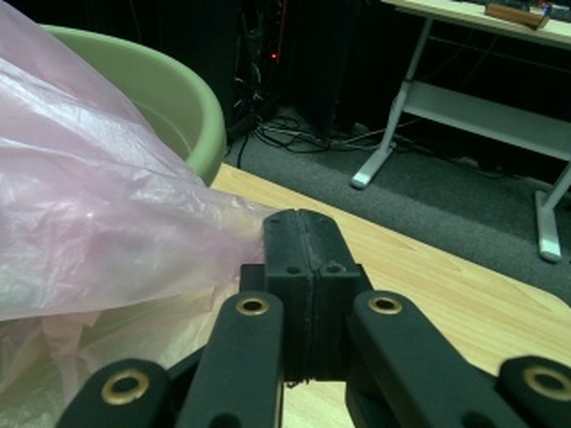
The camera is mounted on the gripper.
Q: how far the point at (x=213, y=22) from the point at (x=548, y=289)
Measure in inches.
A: 60.7 in or so.
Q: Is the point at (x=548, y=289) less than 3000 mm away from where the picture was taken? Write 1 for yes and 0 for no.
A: 1
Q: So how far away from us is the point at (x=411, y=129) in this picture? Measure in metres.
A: About 2.072 m from the camera.
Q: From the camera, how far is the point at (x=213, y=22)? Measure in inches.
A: Somewhere near 56.3 in.
